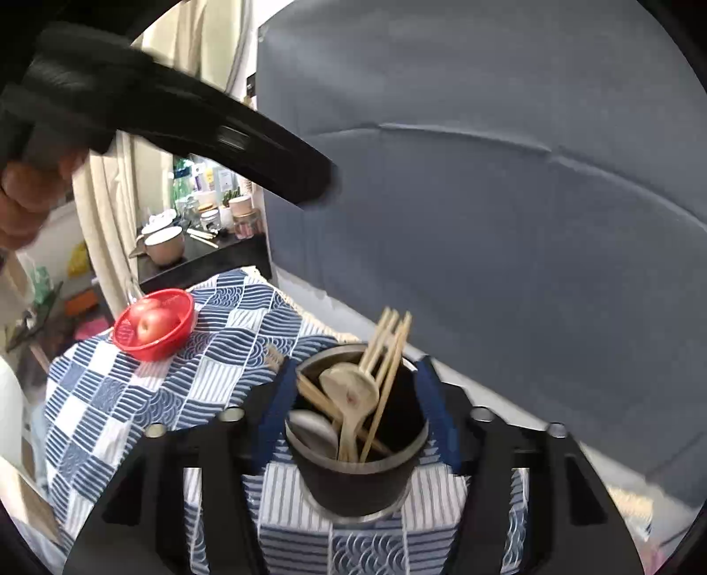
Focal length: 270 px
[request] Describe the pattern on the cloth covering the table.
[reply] Blue and white patchwork squares with wavy lines and stripes
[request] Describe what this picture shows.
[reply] A gripper's two jaws are on either side of a dark container of wooden utensils on a cloth-covered table, with a red bowl of round fruit nearby and a large grey sheet behind.
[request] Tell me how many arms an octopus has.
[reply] An octopus has eight arms.
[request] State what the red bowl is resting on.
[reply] The red bowl is resting on a table covered with a patterned cloth.
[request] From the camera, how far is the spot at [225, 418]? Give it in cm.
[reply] Approx. 7.7 cm.
